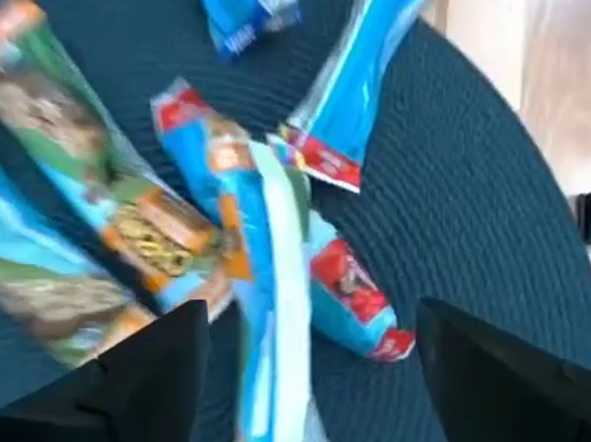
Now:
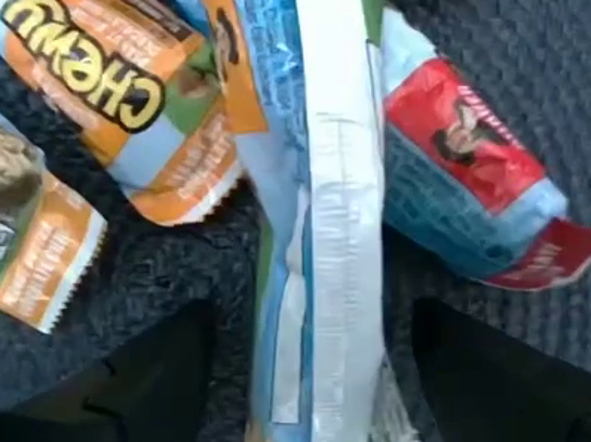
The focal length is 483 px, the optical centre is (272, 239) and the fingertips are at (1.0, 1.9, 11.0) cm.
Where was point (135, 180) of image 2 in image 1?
[172, 301]
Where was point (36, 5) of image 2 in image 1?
[126, 210]
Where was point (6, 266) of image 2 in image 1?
[95, 352]
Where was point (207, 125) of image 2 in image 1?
[214, 273]
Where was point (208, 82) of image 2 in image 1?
[217, 252]
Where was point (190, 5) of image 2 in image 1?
[206, 207]
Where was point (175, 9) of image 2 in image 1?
[198, 208]
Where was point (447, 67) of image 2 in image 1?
[342, 244]
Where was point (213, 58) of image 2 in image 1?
[221, 240]
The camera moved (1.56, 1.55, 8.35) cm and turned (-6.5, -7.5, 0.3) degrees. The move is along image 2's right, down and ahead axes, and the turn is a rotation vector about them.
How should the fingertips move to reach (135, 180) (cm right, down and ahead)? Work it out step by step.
Match in image 1: (172, 301)
Lens distortion: small
Without the rotation = (172, 301) rotated by (6.5, 7.5, -0.3) degrees = (237, 246)
Parallax in x = 237 − 135 = 102 px
Pixels from centre = 237 − 272 = -35 px
Depth = (focal length × move right − pixels from centre × move ahead) / parallax = (483 × 1.56 − (-35) × 8.35) / 102 = (753.48 − (-292.25)) / 102 = 1045.73 / 102 = 10.3 cm
Right of the camera = (x − centre x) × depth / focal length = (135 − 272) × 10.3 / 483 = -2.9 cm
Down from the camera = (y − centre y) × depth / focal length = (180 − 239) × 10.3 / 483 = -1.3 cm
From the fingertips = (right, down, depth) − fingertips = (-2.9, -1.3, 10.3) − (1.0, 1.9, 11.0) = (-3.9, -3.2, -0.7) cm
Would the fingertips close on that exact spot? no
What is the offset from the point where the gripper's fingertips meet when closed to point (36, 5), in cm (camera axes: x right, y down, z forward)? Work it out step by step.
Match in image 1: (126, 210)
Lens distortion: small
Without the rotation = (126, 210) rotated by (6.5, 7.5, -0.3) degrees = (191, 157)
Parallax in x = 191 − 36 = 155 px
Pixels from centre = 191 − 272 = -81 px
Depth = (focal length × move right − pixels from centre × move ahead) / parallax = (483 × 1.56 − (-81) × 8.35) / 155 = (753.48 − (-676.35)) / 155 = 1429.83 / 155 = 9.2 cm
Right of the camera = (x − centre x) × depth / focal length = (36 − 272) × 9.2 / 483 = -4.5 cm
Down from the camera = (y − centre y) × depth / focal length = (5 − 239) × 9.2 / 483 = -4.5 cm
From the fingertips = (right, down, depth) − fingertips = (-4.5, -4.5, 9.2) − (1.0, 1.9, 11.0) = (-5.5, -6.4, -1.8) cm
Would the fingertips close on that exact spot? no
